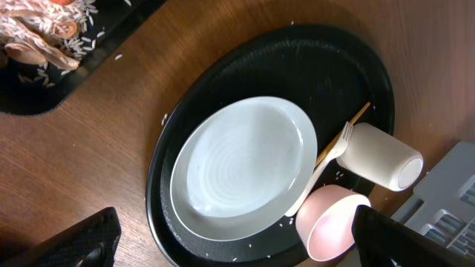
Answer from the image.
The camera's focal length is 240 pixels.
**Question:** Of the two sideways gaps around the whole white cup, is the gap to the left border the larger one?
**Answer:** Yes

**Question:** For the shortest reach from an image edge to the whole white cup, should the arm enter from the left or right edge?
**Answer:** Right

